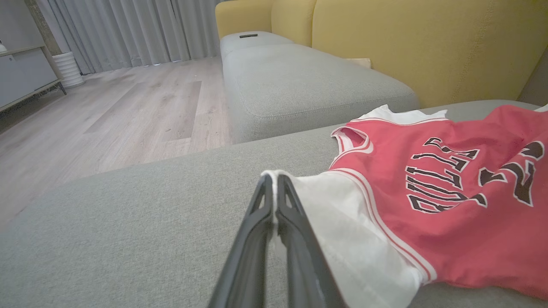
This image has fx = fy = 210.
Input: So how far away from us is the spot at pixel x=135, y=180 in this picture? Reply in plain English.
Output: Roughly 0.314 metres.
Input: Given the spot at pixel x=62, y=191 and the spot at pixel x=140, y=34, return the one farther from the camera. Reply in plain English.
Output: The spot at pixel x=140, y=34, I'd say.
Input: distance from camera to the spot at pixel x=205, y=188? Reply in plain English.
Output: It's about 0.272 metres away.
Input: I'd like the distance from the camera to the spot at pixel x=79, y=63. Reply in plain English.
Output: I'd say 2.863 metres.
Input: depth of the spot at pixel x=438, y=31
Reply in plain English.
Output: About 0.584 metres.
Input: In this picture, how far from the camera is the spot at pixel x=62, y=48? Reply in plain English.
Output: 2.556 metres from the camera.
